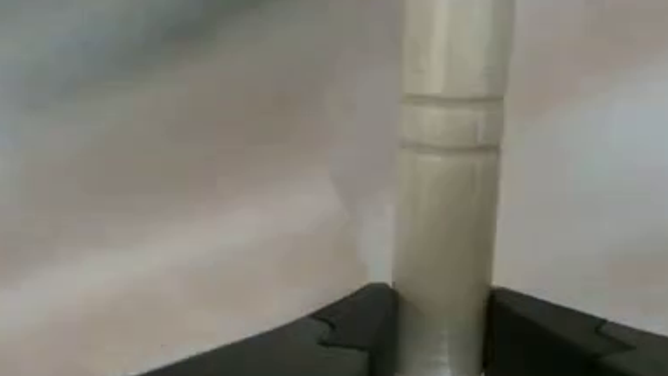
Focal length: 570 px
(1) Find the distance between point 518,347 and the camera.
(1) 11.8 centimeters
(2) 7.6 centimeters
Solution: (2) 7.6 centimeters
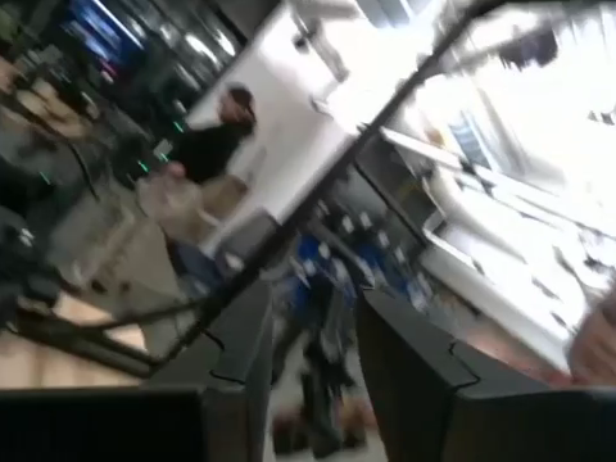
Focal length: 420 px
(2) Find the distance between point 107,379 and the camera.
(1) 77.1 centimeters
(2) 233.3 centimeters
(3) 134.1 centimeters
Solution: (1) 77.1 centimeters
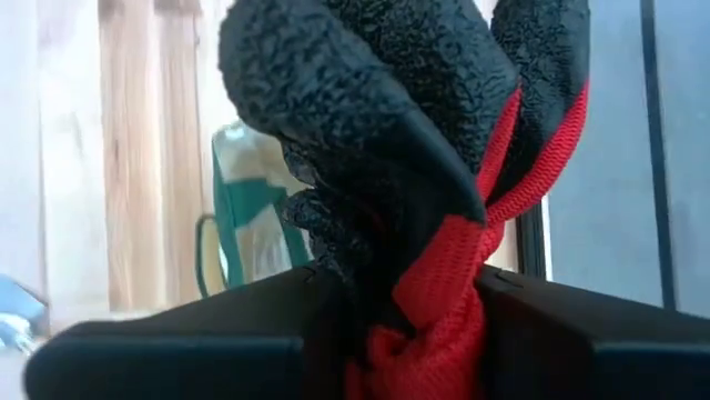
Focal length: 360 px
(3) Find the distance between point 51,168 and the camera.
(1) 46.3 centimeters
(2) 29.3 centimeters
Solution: (2) 29.3 centimeters
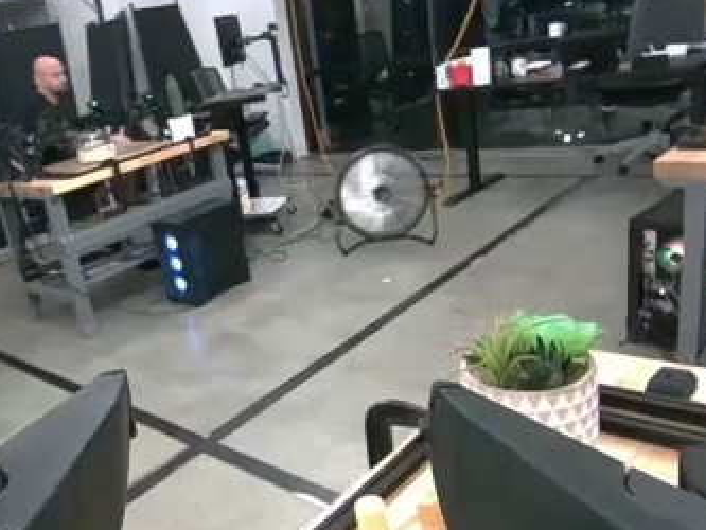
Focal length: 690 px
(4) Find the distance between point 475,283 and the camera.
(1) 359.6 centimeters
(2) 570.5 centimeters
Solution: (1) 359.6 centimeters
